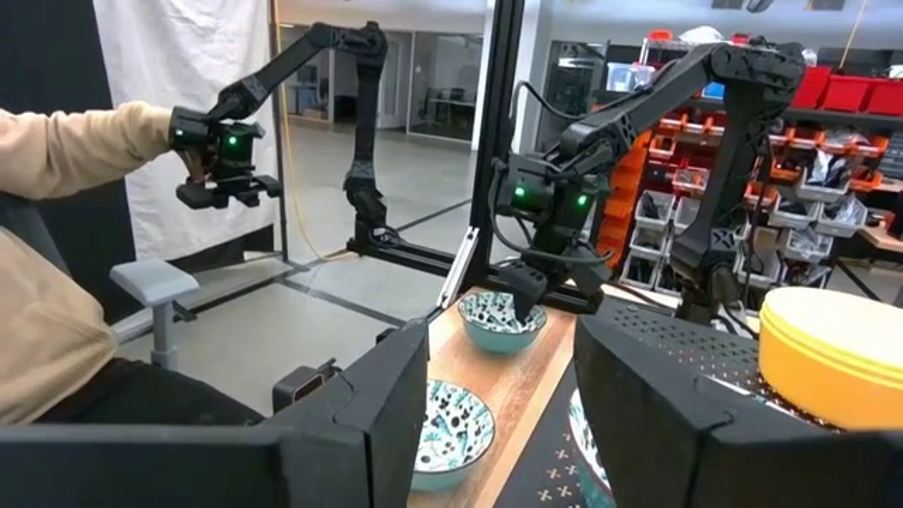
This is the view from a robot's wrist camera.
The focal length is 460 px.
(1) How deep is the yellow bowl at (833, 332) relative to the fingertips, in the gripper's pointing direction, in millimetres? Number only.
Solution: 164
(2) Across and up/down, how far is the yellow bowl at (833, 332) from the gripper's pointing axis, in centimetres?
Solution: right by 23.7; down by 9.3
